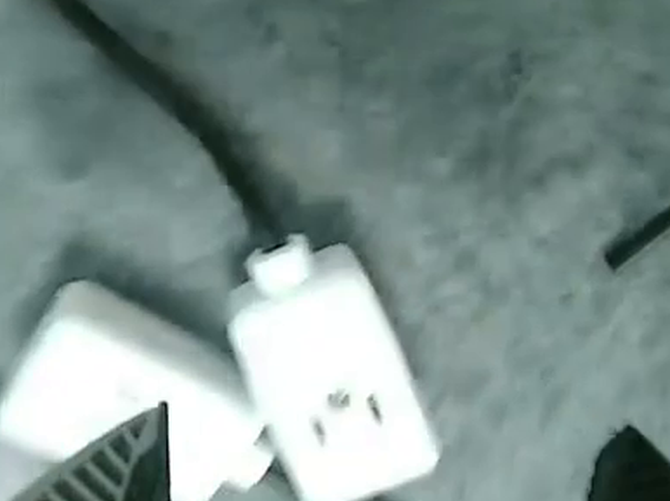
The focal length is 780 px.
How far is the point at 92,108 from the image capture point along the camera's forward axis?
0.15 m

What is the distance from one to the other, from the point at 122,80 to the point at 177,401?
66 mm

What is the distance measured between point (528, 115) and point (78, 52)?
3.53 inches

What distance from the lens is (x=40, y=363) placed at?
15.3cm

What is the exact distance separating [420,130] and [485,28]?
0.02 m

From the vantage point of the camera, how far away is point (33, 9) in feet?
0.49

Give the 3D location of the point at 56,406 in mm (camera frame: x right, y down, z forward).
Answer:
(-57, 32, 156)

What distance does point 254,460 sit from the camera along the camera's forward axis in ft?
0.57

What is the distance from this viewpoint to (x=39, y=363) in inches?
6.03

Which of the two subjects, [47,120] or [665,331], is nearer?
[47,120]

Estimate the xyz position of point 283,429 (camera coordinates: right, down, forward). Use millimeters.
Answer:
(-10, 36, 158)

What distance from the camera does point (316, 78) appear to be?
0.16 metres

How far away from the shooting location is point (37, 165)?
0.16 m

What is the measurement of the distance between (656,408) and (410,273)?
6.7cm

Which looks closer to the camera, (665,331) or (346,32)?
(346,32)

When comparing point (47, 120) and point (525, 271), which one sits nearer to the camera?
point (47, 120)

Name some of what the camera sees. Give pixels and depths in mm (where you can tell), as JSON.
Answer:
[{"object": "black cable", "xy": [132, 71]}, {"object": "white outlet socket", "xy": [334, 383], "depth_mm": 155}]

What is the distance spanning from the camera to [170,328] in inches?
6.59
